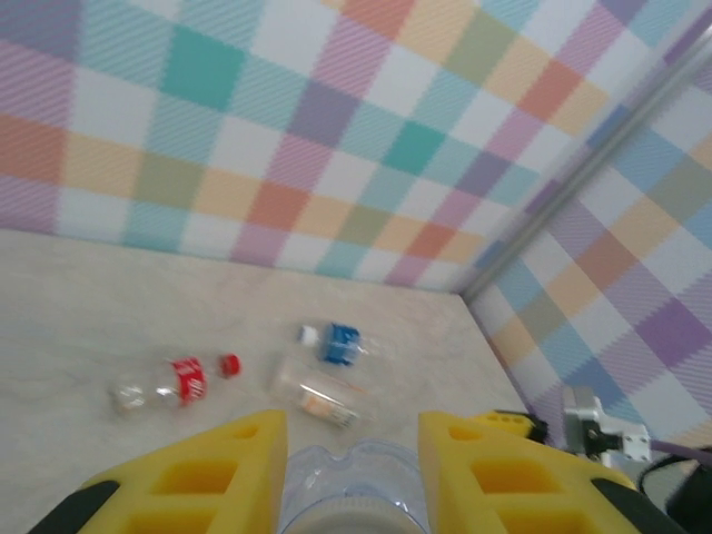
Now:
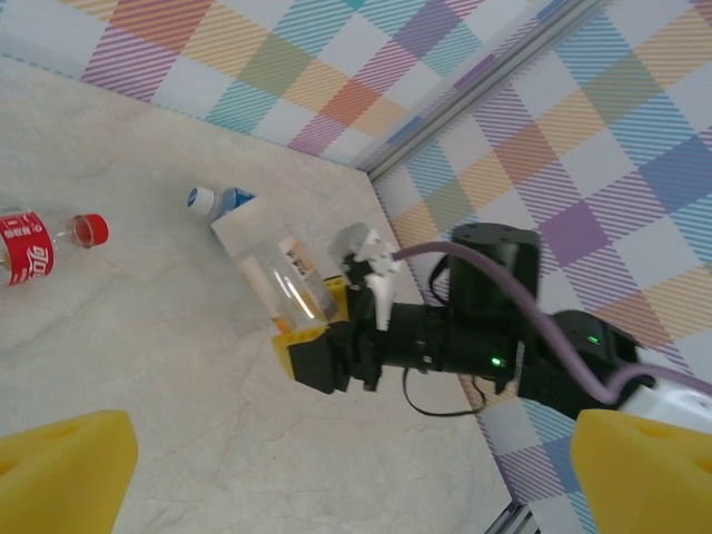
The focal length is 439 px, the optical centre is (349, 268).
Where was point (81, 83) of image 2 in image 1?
[226, 263]
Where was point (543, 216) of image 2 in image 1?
[637, 317]
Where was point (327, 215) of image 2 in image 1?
[421, 337]
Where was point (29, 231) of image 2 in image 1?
[191, 369]
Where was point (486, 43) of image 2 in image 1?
[543, 174]
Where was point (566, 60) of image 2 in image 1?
[625, 172]
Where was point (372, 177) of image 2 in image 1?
[466, 298]
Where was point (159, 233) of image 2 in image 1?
[277, 364]
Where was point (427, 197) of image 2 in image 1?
[520, 311]
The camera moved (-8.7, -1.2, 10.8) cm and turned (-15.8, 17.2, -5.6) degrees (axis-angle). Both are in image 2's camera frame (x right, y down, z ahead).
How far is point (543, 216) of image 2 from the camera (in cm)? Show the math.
In image 1: (637, 317)
Lens distortion: small
With the camera's turn undone = (637, 317) rotated by (15.8, -17.2, 5.6) degrees = (476, 214)
Disparity in x = 476 - 543 = -67 px
Pixels from centre = 476 - 349 = 127 px
Depth = (focal length * move right - pixels from centre * move ahead) / disparity = (439 * (-8.7) - 127 * 10.8) / (-67) = (-3819.3 - 1371.6) / (-67) = -5190.9 / (-67) = 77.5 cm
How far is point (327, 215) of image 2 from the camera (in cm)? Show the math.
In image 1: (421, 337)
Lens distortion: small
With the camera's turn undone = (421, 337) rotated by (15.8, -17.2, 5.6) degrees = (286, 215)
Disparity in x = 286 - 327 = -41 px
Pixels from centre = 286 - 349 = -63 px
Depth = (focal length * move right - pixels from centre * move ahead) / disparity = (439 * (-8.7) - (-63) * 10.8) / (-41) = (-3819.3 - (-680.4)) / (-41) = -3138.9 / (-41) = 76.6 cm
